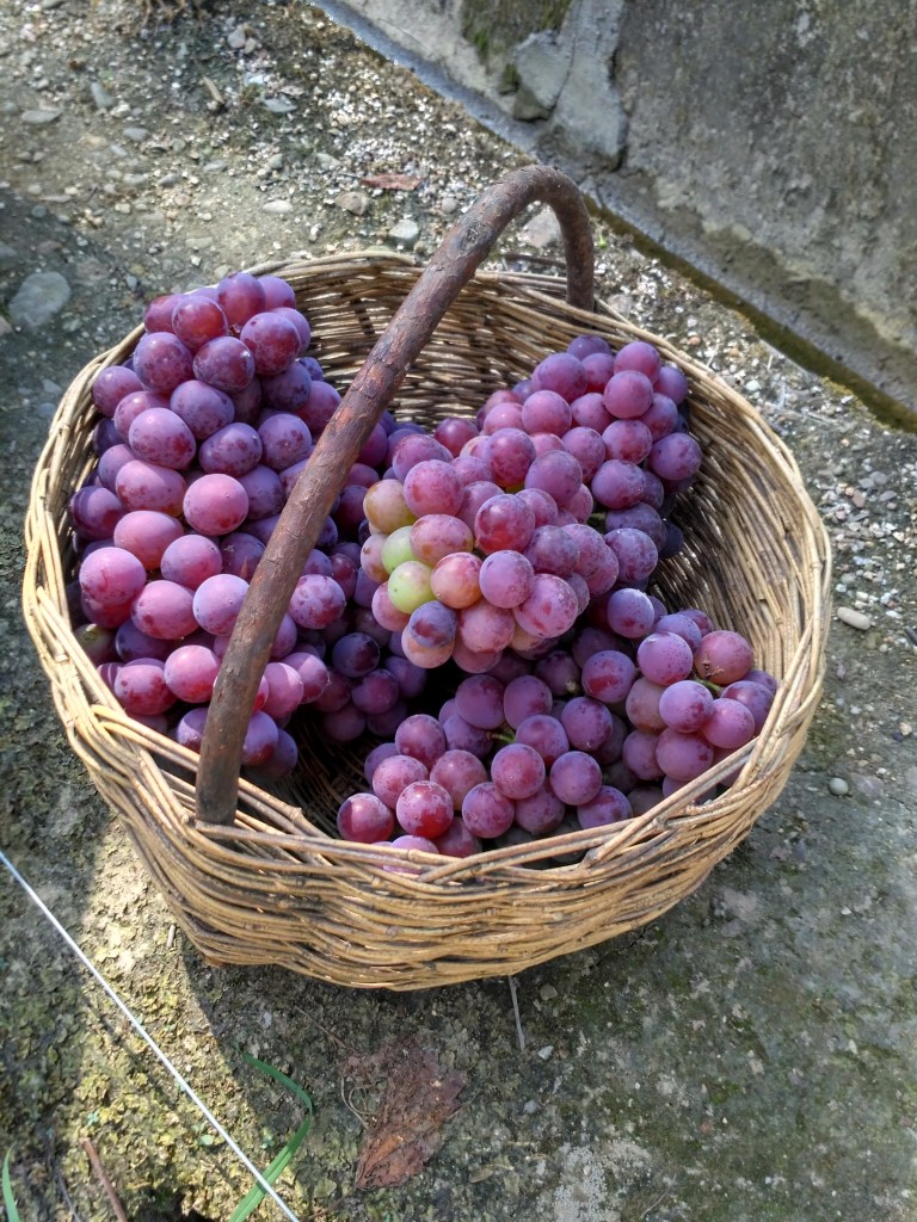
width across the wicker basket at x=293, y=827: 30.3 cm
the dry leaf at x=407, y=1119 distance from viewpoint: 61.0 cm
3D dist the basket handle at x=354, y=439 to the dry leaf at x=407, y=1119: 30.4 cm
